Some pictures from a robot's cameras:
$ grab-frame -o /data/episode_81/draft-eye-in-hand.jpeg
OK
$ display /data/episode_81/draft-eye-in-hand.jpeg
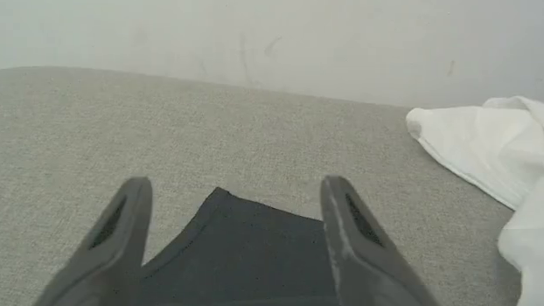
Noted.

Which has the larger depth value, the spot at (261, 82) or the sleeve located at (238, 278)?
spot at (261, 82)
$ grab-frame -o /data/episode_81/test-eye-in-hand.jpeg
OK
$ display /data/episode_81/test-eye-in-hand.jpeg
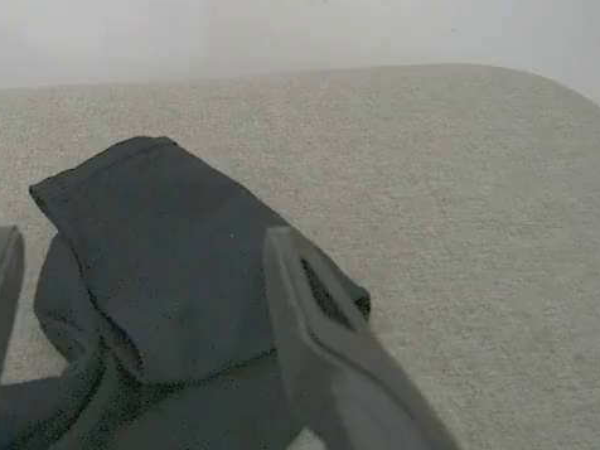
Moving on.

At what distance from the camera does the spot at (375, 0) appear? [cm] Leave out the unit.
53.7
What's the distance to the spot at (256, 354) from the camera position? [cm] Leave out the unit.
21.1
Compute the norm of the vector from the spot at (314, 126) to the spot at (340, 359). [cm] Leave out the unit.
27.8
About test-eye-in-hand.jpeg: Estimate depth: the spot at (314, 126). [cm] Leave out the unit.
35.7
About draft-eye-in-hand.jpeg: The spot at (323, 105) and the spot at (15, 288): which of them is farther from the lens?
spot at (323, 105)
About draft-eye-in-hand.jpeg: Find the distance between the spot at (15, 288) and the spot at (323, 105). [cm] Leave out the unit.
29.0
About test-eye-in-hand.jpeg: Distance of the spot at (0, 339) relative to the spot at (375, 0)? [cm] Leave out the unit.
50.8
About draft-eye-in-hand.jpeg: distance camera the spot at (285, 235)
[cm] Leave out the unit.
24.7
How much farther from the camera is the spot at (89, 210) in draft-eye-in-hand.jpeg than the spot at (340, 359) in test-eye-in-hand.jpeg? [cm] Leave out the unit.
16.9
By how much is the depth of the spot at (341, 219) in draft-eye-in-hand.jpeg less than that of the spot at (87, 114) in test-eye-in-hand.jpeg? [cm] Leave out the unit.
25.3
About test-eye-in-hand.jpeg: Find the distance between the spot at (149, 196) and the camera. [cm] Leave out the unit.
24.3
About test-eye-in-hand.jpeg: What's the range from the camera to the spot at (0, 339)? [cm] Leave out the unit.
8.4
